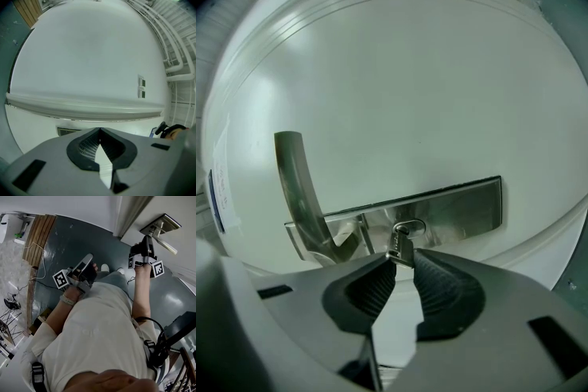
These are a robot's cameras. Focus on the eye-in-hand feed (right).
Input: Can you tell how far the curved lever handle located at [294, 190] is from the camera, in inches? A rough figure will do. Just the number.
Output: 4
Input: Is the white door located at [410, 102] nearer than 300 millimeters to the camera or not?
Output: yes
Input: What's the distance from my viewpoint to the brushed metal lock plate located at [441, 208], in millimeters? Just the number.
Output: 146
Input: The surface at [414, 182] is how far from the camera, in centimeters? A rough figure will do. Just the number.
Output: 15
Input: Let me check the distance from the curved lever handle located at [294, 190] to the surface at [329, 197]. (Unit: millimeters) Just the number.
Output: 71
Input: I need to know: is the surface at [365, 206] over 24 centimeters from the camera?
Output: no
